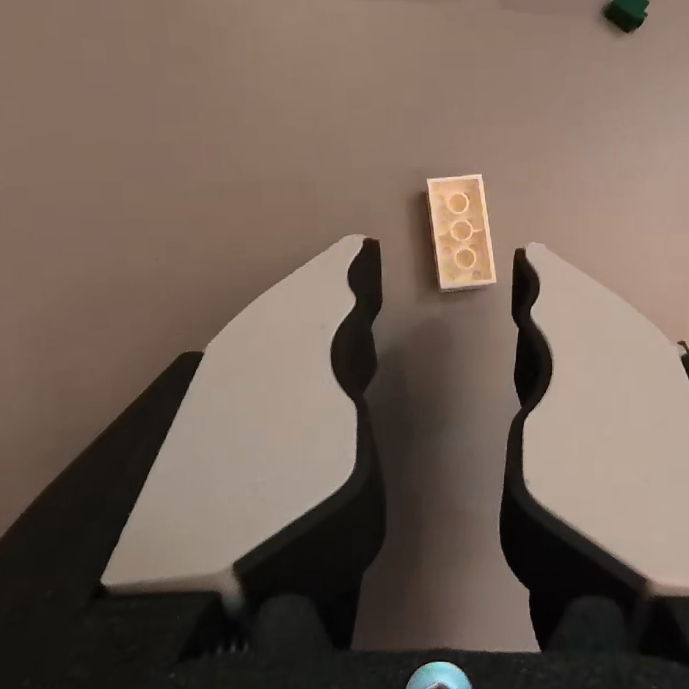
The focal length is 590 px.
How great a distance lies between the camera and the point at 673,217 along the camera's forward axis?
16.7 centimetres

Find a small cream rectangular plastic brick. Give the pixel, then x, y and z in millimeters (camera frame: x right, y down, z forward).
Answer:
[461, 232], at (35, -34, 167)

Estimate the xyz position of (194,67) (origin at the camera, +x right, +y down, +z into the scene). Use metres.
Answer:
(-0.044, -0.086, 0.184)

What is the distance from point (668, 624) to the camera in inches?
2.32

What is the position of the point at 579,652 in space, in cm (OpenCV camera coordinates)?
(2.3, 2.9, 5.6)

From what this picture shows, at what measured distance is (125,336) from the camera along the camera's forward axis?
18.4cm

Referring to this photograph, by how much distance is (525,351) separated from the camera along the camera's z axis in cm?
9.8

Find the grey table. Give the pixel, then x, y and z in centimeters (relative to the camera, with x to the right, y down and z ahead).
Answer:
(84, 45), at (-7.6, -9.2, 18.8)

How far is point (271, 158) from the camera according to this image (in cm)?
18.1

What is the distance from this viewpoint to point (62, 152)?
7.37 inches

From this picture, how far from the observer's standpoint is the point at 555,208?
0.562ft

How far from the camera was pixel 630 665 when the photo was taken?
5.1cm
